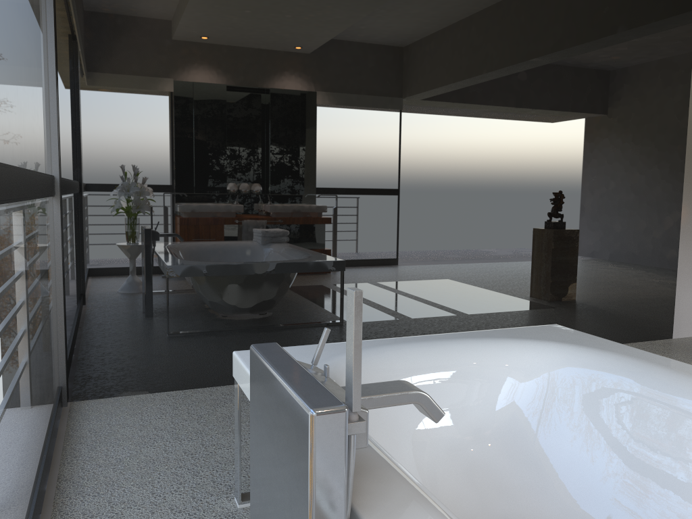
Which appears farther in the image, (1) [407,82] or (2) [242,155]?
(1) [407,82]

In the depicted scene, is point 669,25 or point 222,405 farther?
point 669,25

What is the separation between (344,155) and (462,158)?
2.46ft

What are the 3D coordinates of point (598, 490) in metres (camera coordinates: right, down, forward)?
(0.76, 0.72, 1.81)

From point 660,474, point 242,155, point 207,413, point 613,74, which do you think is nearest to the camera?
point 660,474

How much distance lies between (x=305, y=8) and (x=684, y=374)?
2442 mm

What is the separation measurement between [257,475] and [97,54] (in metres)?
2.32

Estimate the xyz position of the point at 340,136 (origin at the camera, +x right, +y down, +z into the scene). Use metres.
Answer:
(-0.03, -0.64, 3.26)

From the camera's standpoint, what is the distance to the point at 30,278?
3.20 metres

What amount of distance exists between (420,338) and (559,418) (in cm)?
53

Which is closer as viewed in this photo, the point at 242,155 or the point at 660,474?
the point at 660,474

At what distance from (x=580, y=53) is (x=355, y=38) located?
5.06 feet

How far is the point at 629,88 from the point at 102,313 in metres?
3.53

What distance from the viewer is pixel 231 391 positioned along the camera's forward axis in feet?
10.1

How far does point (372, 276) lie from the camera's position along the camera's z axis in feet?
11.2

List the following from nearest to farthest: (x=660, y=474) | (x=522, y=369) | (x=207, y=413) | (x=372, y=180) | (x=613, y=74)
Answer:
(x=660, y=474), (x=522, y=369), (x=207, y=413), (x=372, y=180), (x=613, y=74)

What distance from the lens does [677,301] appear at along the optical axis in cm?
434

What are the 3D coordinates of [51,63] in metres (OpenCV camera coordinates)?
(-1.31, -0.84, 2.66)

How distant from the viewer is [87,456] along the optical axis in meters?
2.31

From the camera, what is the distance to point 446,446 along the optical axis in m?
1.98

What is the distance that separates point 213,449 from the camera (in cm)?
238

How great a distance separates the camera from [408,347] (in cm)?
207

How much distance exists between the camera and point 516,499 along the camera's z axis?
1907mm
